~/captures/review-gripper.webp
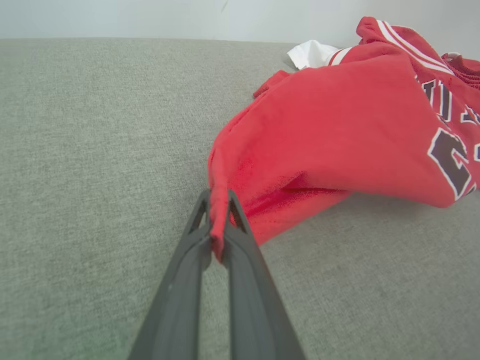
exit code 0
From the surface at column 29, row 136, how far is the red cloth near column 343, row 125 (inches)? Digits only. 8
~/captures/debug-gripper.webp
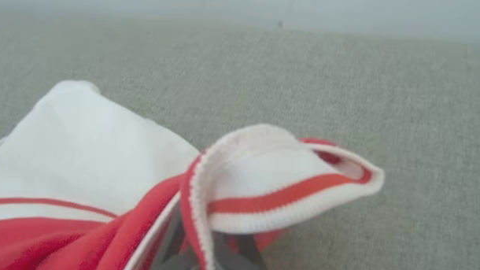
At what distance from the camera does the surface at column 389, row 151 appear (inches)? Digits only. 8
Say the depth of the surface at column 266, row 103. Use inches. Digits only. 10
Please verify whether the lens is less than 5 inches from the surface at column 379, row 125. Nope.
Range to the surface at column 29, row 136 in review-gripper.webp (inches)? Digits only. 5
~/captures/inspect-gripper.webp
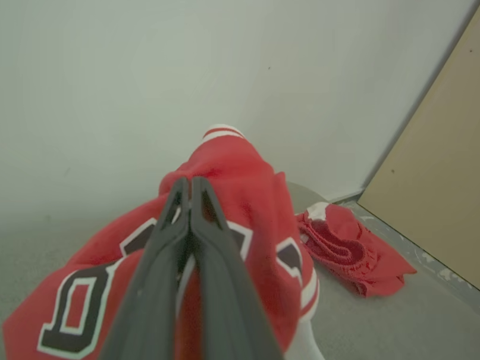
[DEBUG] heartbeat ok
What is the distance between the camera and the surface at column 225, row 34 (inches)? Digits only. 20
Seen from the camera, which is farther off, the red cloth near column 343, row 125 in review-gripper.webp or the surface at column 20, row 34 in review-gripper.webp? surface at column 20, row 34 in review-gripper.webp
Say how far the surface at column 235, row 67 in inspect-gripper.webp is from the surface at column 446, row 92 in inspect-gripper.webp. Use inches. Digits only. 34
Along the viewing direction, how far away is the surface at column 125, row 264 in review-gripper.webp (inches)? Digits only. 4
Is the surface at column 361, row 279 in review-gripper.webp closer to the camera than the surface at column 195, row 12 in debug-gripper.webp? Yep.
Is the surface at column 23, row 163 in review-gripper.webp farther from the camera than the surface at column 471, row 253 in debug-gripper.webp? Nope.
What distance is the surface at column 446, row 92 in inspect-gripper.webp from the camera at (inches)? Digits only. 42
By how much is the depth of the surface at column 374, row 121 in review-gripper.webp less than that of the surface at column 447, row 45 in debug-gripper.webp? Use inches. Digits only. 4
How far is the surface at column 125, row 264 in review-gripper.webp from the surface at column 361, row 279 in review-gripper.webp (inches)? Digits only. 5
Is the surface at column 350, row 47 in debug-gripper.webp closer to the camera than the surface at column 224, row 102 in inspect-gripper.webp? Yep.
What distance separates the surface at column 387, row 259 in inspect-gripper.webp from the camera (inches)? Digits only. 19
